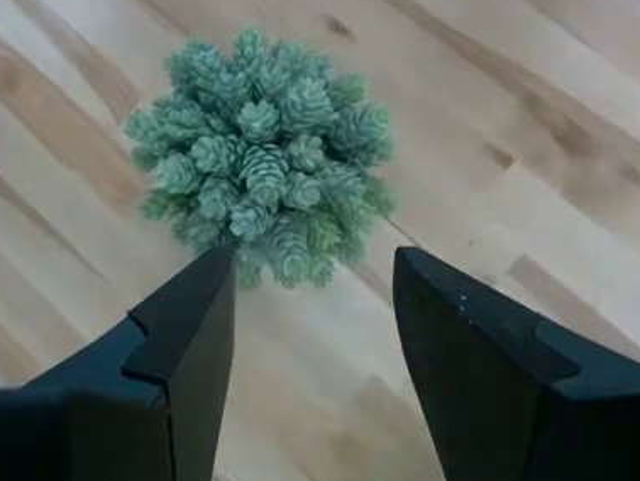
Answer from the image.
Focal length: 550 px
fingertips—the spiky green plant at [264, 161] distance?
approximately 16.1 centimeters

